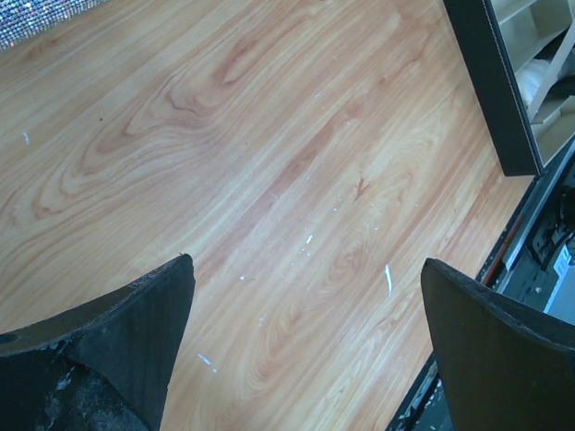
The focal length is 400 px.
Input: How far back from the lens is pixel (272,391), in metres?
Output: 0.343 metres from the camera.
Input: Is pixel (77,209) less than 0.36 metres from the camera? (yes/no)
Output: Yes
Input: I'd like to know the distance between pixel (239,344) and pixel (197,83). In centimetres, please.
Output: Close to 20.8 centimetres.
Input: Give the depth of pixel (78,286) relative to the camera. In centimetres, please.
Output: Around 27.0 centimetres.
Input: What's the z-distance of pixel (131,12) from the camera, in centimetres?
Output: It's roughly 28.2 centimetres from the lens.
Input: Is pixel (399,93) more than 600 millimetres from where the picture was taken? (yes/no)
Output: No
